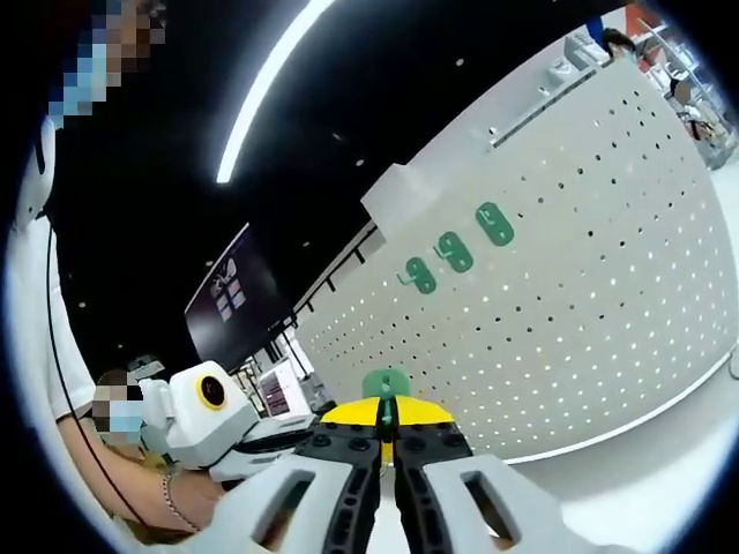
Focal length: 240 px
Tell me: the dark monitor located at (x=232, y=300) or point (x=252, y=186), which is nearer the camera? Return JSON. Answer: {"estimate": "dark monitor located at (x=232, y=300)"}
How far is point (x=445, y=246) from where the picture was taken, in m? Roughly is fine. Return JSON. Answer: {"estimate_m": 0.25}
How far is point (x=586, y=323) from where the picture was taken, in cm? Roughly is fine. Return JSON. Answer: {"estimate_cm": 18}
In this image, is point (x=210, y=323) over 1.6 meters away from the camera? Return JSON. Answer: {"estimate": false}
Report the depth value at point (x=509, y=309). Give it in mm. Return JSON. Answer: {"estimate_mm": 226}
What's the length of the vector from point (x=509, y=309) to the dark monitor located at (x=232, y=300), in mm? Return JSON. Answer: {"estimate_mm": 793}
